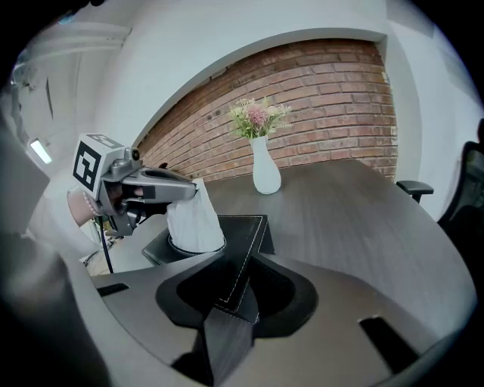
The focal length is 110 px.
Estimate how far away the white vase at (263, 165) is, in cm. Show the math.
Actual span: about 8.4 cm
Edge pixels: (252, 167), (275, 163)
Span in the image = sqrt((275 - 252)^2 + (167 - 163)^2) = 23 px
Depth = focal length * actual span / span in the image = 110 * 8.4 / 23 = 40.2 cm
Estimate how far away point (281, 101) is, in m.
0.48
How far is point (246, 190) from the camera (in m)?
0.53
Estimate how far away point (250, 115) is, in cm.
27.0
